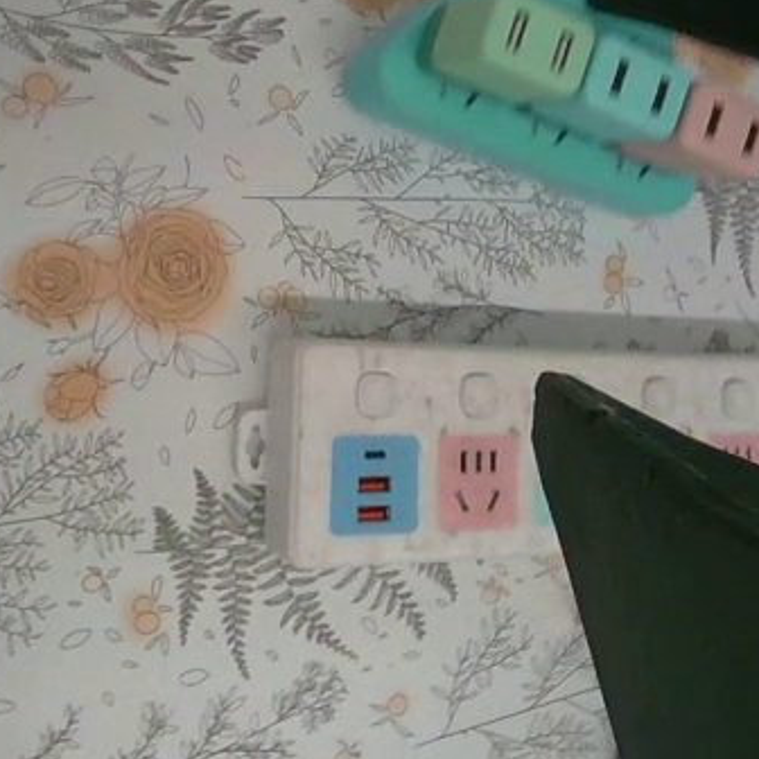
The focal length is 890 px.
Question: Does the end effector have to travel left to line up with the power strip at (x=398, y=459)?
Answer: Nope

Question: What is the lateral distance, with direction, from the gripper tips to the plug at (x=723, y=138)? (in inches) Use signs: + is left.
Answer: -6.4

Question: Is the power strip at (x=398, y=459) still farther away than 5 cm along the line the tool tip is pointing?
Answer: Yep

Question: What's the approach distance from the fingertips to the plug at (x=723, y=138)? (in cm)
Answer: 15.7

